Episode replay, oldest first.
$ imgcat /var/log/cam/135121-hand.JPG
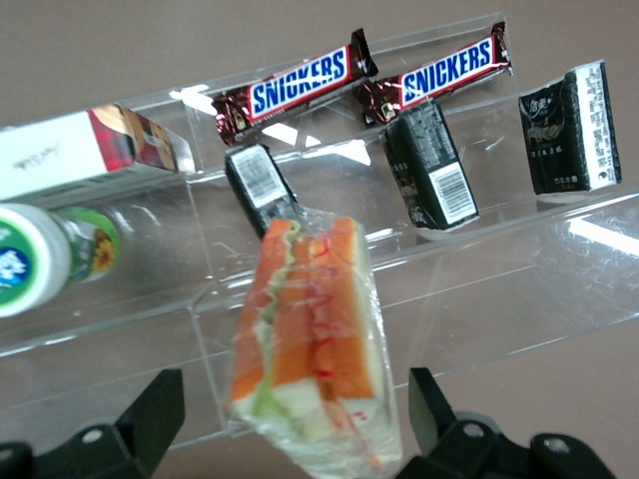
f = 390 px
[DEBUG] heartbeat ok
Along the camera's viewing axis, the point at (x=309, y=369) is 0.111 m out.
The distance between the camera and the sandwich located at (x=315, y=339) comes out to 0.120 m.
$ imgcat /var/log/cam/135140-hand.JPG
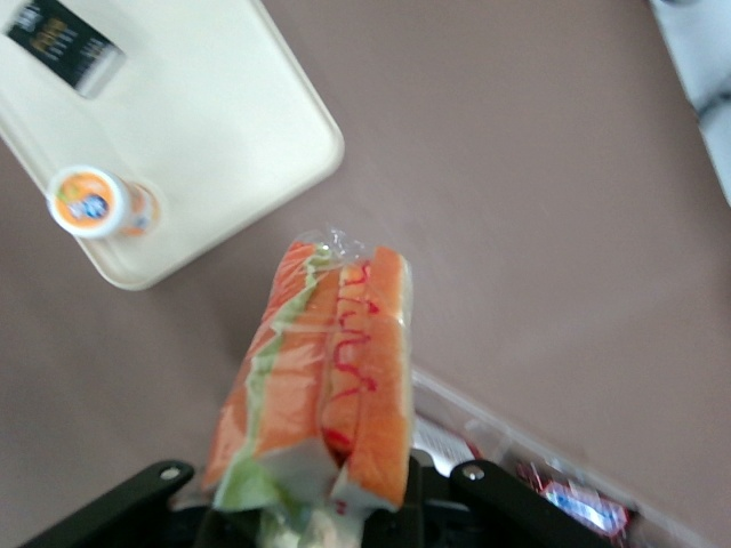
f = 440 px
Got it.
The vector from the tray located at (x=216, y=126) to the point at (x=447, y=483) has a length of 0.411 m.
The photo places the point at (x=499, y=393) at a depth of 0.471 m.
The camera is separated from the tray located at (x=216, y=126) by 0.424 m.
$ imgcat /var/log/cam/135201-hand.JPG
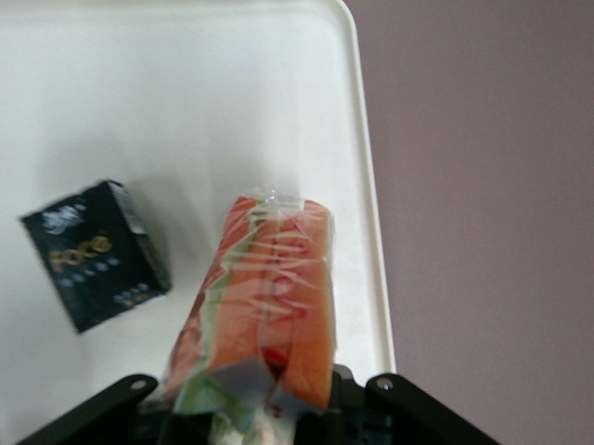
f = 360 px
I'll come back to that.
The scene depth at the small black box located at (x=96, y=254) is 0.197 m.
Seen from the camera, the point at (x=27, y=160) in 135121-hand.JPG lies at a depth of 0.234 m.
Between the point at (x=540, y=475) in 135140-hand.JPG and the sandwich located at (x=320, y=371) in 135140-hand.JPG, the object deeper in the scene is the point at (x=540, y=475) in 135140-hand.JPG.
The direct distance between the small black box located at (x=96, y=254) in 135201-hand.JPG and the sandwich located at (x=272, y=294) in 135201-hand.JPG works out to 0.141 m.
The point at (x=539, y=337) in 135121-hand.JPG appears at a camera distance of 0.229 m.
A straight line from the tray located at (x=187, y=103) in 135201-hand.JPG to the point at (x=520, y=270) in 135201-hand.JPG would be 0.263 m long.
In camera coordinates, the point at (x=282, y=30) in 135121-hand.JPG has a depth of 0.347 m.
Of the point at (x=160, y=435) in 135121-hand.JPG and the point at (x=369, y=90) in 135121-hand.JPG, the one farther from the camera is the point at (x=369, y=90) in 135121-hand.JPG.
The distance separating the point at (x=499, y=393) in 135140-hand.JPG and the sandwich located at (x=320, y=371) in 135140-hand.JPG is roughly 0.412 m.
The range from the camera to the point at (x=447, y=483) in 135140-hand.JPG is 0.102 m.
